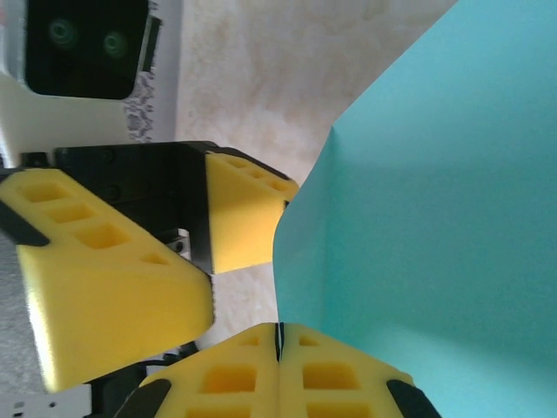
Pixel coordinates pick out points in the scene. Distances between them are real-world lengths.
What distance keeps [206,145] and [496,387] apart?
15.7cm

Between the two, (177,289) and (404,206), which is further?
(404,206)

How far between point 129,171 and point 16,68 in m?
0.05

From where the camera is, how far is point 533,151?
0.12 m

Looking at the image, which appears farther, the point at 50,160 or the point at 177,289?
the point at 50,160

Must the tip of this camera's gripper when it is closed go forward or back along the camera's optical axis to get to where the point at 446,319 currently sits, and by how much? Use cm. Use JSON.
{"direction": "forward", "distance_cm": 5.0}

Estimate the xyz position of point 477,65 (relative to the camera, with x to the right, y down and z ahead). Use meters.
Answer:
(0.080, -0.059, 0.137)

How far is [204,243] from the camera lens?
166 millimetres

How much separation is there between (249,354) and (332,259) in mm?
110

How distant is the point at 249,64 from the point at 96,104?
0.23 meters

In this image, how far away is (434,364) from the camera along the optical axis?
0.478ft

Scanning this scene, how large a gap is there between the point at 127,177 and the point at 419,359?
0.15 m

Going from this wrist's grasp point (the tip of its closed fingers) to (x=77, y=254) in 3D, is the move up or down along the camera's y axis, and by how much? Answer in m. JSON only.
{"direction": "up", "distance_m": 0.026}

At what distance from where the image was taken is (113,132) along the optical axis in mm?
148

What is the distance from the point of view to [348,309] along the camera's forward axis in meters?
0.17

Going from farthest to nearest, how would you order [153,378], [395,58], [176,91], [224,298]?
[176,91]
[224,298]
[395,58]
[153,378]

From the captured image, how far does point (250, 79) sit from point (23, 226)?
0.995 feet

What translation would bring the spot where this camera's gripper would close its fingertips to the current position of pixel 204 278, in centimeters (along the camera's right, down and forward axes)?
(-1.8, -2.0, -1.5)

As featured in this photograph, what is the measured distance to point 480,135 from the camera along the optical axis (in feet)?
0.44

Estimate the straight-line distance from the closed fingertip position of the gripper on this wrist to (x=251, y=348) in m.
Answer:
0.02

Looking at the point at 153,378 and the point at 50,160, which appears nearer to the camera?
the point at 153,378

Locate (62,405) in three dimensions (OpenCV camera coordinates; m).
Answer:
(-0.232, 0.206, 0.363)

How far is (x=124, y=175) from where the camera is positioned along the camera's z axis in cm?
14.3

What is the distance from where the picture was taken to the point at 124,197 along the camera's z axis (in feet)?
0.47

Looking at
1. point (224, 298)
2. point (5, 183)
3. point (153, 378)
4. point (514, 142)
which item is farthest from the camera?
point (224, 298)

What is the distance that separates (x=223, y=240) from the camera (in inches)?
6.22

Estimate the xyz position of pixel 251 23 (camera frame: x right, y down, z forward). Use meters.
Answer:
(-0.027, -0.189, 0.339)
